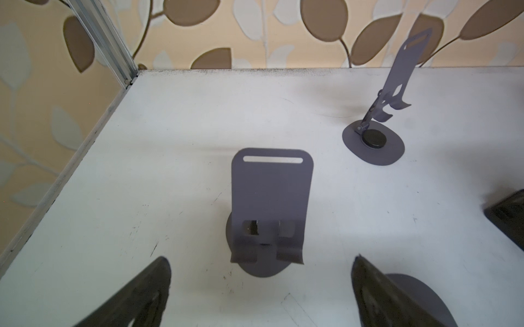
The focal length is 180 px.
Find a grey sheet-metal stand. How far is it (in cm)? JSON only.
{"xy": [270, 198], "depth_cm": 13.3}
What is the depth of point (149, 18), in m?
0.358
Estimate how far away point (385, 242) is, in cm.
19.7
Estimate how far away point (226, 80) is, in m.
0.373
